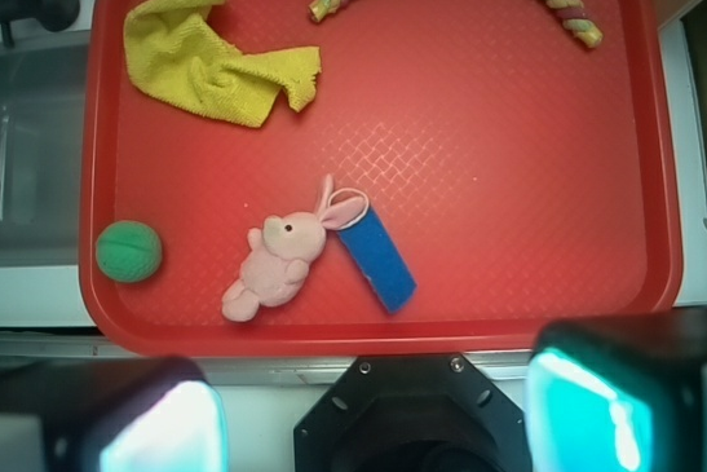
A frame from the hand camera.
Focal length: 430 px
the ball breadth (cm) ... 4
